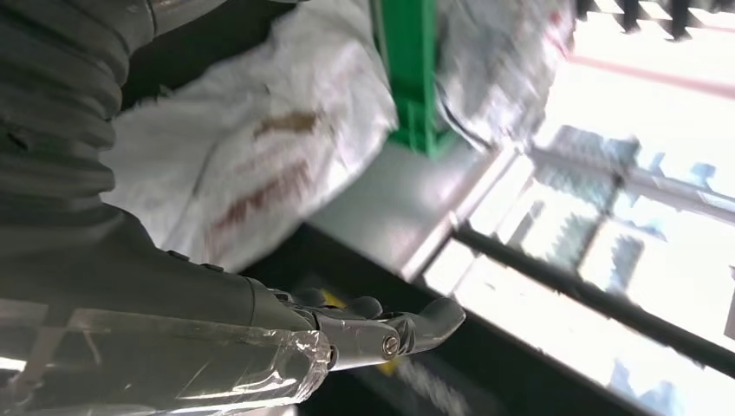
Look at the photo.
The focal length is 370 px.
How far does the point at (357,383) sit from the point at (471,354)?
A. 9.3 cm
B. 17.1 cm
A.
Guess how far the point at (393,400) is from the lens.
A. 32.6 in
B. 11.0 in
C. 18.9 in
B.
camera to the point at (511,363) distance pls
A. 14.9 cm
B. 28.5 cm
B.
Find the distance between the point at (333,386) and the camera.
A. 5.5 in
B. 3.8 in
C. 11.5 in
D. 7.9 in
C.
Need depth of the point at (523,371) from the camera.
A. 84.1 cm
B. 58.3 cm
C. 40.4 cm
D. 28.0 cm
D.
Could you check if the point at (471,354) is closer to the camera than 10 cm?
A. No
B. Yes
A.
